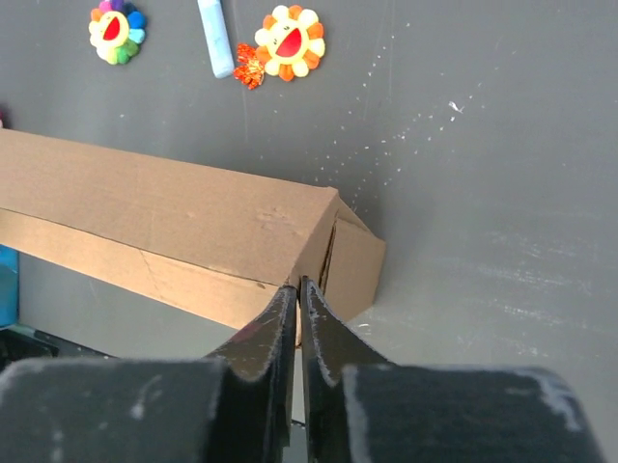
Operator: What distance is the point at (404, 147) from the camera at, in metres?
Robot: Approximately 0.336 m
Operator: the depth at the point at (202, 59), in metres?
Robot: Approximately 0.409 m
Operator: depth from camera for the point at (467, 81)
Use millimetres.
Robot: Approximately 319 mm
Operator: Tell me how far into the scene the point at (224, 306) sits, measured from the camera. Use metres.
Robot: Approximately 0.172 m
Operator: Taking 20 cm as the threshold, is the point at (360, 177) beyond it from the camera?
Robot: Yep
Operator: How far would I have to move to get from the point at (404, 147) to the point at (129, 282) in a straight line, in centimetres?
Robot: Approximately 24.8 cm
